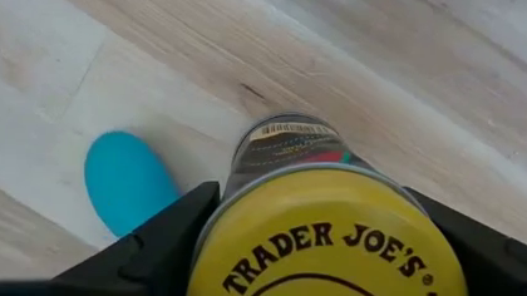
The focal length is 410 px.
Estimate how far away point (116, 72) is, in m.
0.171
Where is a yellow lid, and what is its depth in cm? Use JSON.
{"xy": [328, 276], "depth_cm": 6.3}
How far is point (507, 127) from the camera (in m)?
0.167
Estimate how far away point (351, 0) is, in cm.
16.3
